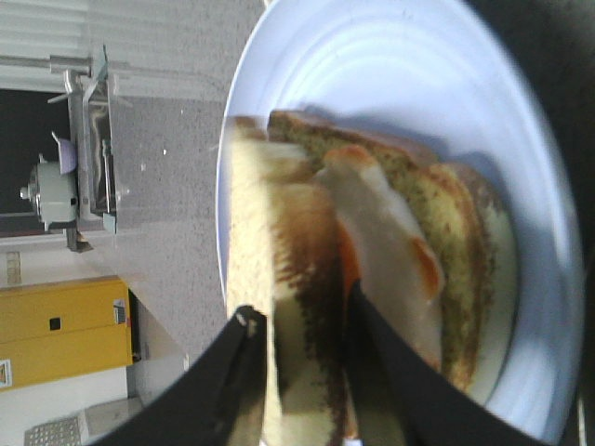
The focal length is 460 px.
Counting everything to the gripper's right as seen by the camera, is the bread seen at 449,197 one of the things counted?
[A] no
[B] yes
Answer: B
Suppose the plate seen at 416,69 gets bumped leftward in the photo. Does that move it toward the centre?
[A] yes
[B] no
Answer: A
